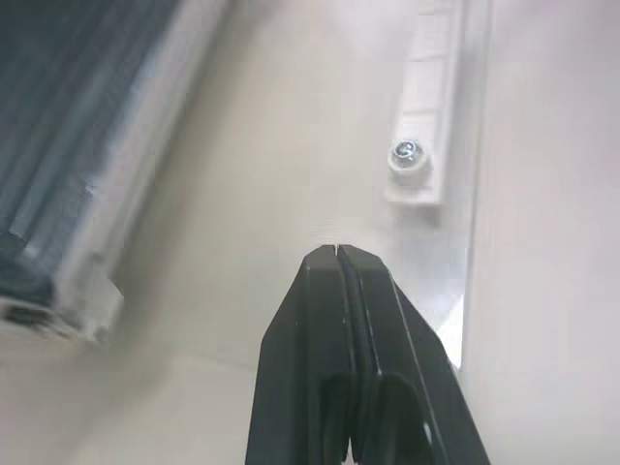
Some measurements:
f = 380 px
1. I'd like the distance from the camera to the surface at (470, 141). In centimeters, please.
16.5 centimeters
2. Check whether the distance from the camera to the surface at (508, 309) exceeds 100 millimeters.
yes
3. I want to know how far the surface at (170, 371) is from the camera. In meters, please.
0.164 meters
